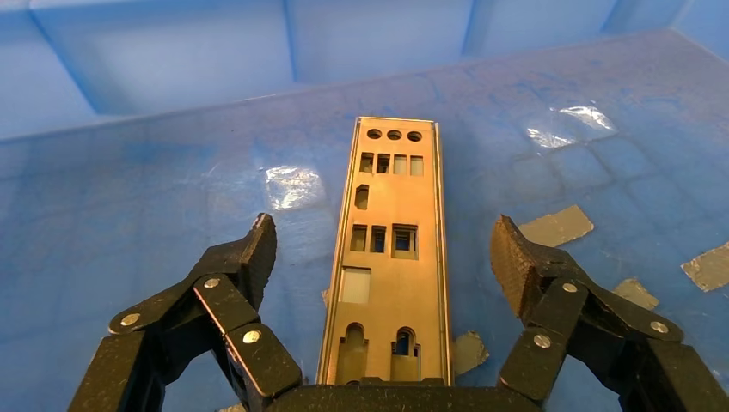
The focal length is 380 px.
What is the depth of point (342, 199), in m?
0.200
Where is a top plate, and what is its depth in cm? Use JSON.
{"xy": [392, 284], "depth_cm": 15.5}
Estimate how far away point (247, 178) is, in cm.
20.8
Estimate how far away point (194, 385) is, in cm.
14.6
